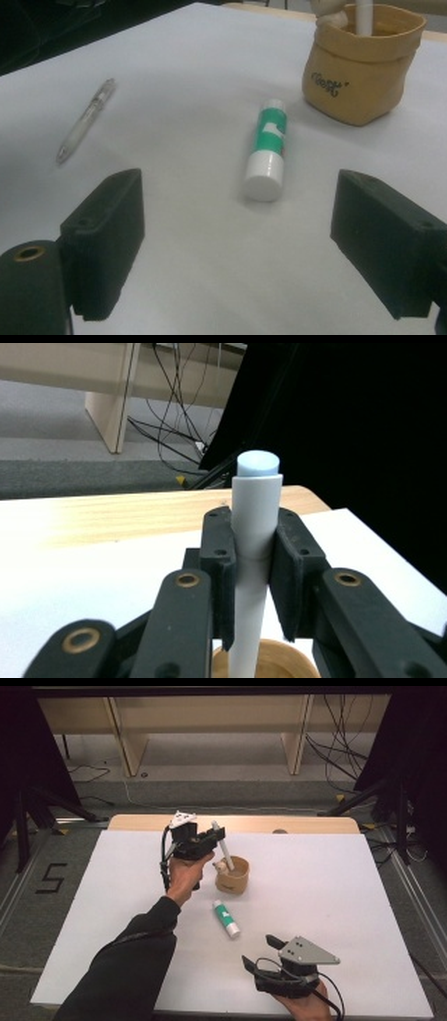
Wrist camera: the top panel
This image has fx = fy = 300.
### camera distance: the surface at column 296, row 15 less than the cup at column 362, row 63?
No.

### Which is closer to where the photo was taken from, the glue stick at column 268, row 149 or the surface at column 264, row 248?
The surface at column 264, row 248.

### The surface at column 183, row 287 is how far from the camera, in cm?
Around 16.9cm.

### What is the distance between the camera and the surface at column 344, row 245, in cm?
Around 9.5cm.

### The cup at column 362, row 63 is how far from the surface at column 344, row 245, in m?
Around 0.181m.

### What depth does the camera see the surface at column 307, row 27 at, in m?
Around 0.458m.

